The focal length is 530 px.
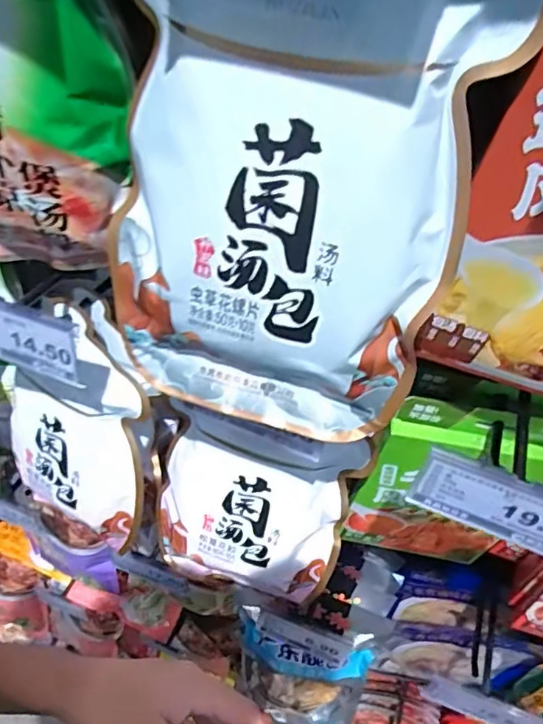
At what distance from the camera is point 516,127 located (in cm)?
23.1

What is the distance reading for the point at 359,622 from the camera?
1.891 feet

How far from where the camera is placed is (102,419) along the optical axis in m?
0.42

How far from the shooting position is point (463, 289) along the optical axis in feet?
0.94

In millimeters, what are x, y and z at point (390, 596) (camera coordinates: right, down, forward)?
(142, 290, 613)

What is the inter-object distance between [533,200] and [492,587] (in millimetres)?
526

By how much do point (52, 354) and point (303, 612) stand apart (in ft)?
1.33

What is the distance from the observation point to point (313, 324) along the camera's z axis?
263 millimetres

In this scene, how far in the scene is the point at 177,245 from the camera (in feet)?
0.88

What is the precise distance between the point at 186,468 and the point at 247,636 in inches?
12.20

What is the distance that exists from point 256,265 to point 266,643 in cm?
51.2

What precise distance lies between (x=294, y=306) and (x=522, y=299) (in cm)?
11.3

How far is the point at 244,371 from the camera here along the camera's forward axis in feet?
1.00

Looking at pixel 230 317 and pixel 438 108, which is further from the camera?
pixel 230 317

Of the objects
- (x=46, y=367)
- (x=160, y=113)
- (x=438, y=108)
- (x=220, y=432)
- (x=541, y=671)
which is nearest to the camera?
(x=438, y=108)

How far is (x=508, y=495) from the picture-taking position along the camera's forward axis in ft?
0.95

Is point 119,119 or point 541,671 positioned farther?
point 541,671

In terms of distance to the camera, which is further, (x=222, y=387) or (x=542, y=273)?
(x=222, y=387)

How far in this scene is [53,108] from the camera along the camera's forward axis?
0.29m

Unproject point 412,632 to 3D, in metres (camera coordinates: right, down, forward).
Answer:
(0.166, 0.325, 0.592)

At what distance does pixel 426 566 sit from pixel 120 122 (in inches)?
22.30

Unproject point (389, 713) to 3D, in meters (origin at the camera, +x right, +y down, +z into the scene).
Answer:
(0.189, 0.570, 0.781)

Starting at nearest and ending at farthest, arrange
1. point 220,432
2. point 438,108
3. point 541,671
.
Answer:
point 438,108 < point 220,432 < point 541,671
